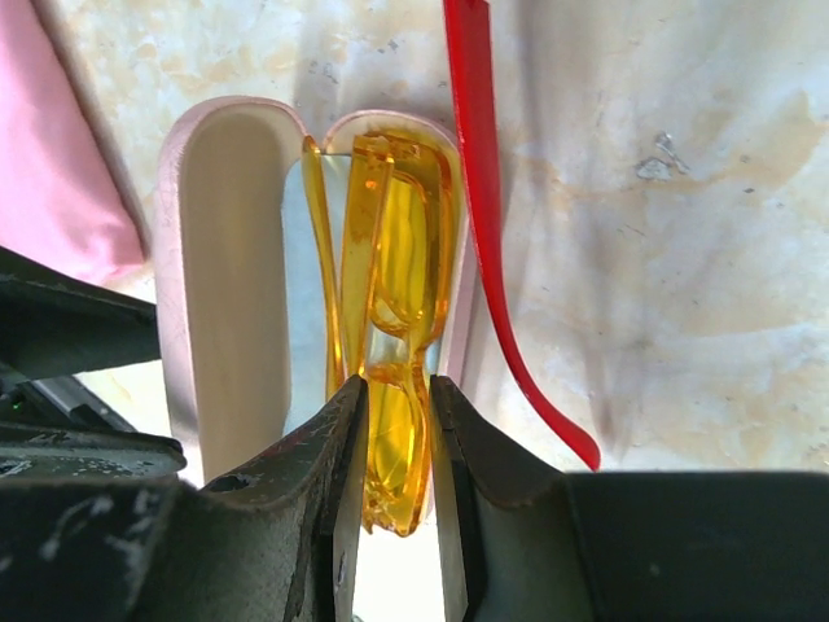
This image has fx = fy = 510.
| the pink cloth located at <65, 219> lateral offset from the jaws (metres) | 0.180 to the left |
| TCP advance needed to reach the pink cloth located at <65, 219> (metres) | 0.129 |
